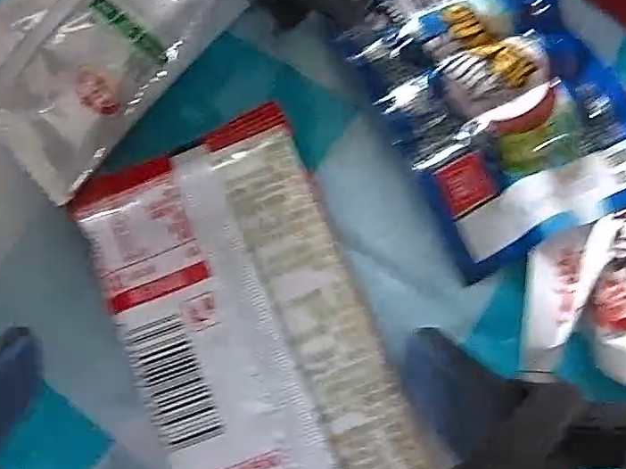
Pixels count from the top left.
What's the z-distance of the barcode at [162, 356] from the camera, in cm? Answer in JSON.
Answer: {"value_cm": 15.2}
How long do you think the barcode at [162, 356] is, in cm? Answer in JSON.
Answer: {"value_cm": 3.1}
